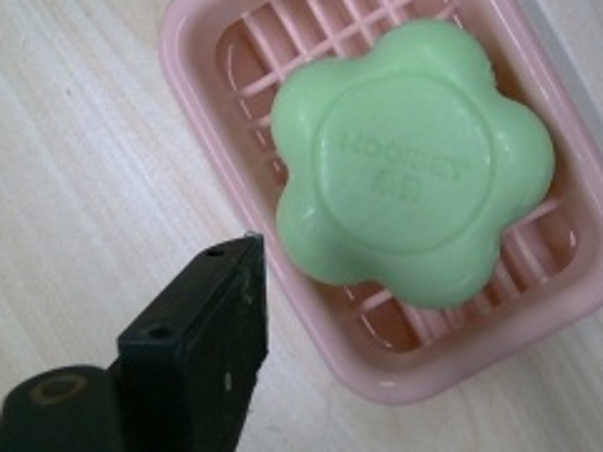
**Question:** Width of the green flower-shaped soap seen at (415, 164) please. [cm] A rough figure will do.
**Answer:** Around 6 cm.

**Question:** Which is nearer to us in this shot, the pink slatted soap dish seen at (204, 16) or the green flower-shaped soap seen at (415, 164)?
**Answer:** The green flower-shaped soap.

